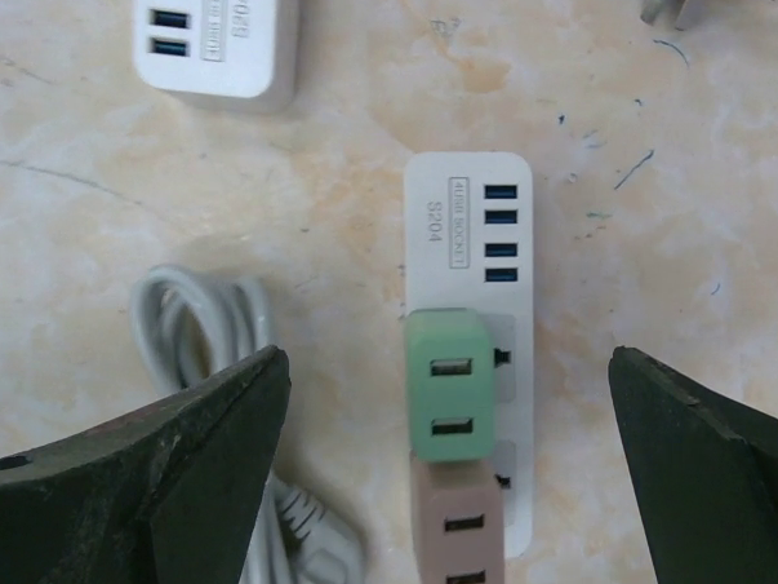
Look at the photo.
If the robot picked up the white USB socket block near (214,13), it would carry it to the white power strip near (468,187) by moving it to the right in the frame.
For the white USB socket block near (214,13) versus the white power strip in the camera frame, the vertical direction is up.
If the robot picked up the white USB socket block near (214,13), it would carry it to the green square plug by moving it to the right in the frame.
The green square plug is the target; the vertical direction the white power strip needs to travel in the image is down.
